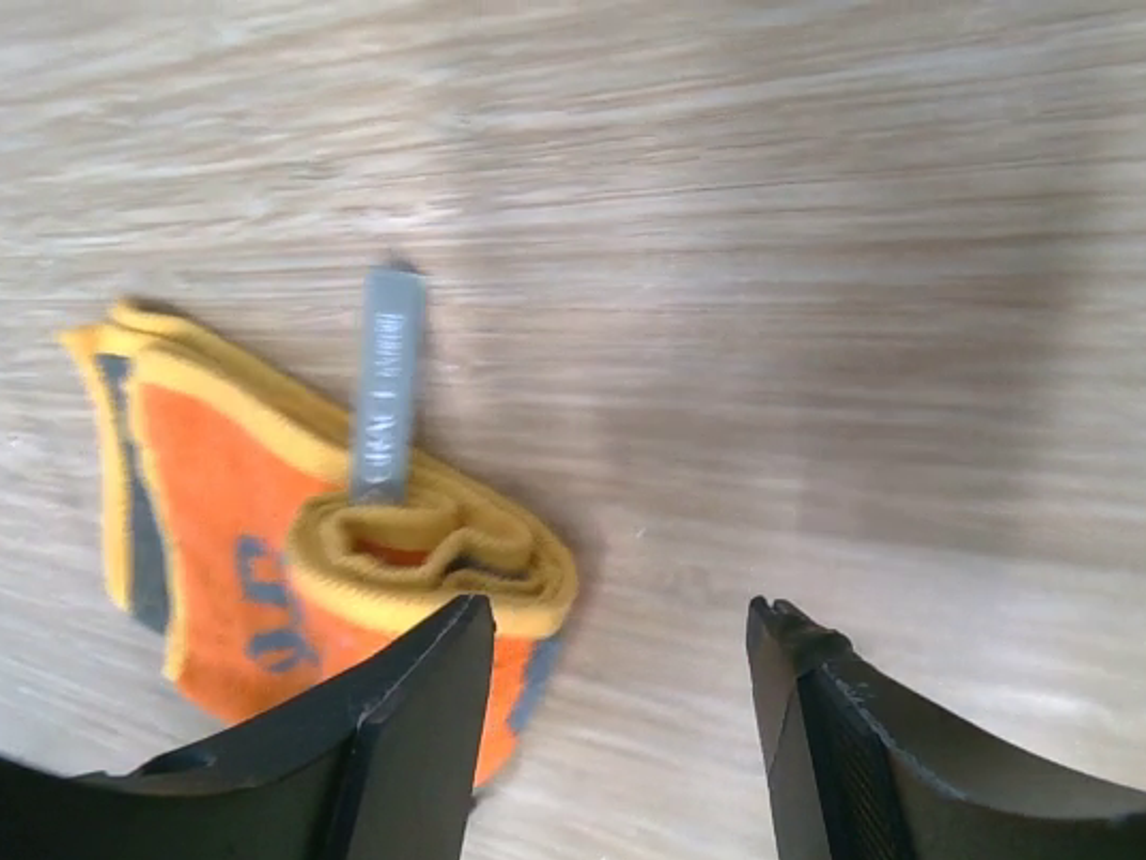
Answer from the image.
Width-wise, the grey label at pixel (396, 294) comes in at 1.2 centimetres.
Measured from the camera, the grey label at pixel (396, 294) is 18.2 centimetres away.
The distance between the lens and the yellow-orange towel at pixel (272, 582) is 24.0 centimetres.
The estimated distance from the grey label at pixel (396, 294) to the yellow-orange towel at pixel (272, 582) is 10.3 centimetres.
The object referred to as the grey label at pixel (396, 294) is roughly 5.2 centimetres long.
